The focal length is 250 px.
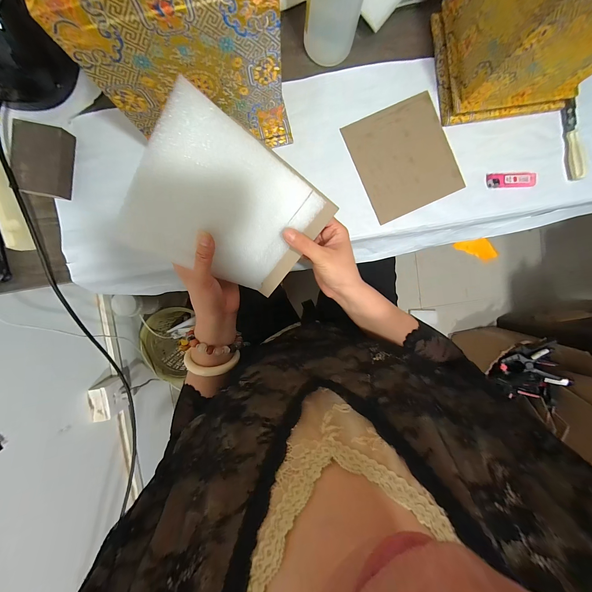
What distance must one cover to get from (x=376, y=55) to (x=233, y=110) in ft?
0.881

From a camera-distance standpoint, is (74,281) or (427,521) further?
(74,281)

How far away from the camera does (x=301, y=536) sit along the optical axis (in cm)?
16.2

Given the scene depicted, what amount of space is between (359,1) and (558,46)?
0.244 m

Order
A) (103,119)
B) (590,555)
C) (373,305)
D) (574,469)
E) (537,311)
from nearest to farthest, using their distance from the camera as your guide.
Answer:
1. (590,555)
2. (574,469)
3. (373,305)
4. (103,119)
5. (537,311)

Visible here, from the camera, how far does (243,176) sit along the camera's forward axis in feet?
0.840

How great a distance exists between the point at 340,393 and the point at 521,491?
146 mm

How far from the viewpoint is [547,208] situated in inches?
18.03

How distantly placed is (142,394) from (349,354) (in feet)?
2.709

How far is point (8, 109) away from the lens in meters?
0.380

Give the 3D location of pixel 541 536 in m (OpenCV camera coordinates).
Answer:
(0.160, 0.156, 0.163)

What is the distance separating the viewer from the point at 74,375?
1.959ft

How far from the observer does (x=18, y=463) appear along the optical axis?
1.515ft

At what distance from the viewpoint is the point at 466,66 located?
1.183 ft

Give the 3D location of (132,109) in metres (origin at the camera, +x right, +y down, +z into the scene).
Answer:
(-0.181, -0.206, 0.276)

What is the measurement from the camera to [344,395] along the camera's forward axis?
25.2 centimetres

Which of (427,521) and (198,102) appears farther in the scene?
(198,102)

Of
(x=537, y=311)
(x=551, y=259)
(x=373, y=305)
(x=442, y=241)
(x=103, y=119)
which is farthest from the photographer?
(x=551, y=259)

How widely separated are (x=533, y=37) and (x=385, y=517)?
0.490m

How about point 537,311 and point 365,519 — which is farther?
point 537,311

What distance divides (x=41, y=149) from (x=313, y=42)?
42.9 centimetres

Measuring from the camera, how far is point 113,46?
0.209m

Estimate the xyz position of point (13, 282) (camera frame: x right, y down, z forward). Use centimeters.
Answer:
(-45.6, -2.2, 40.4)
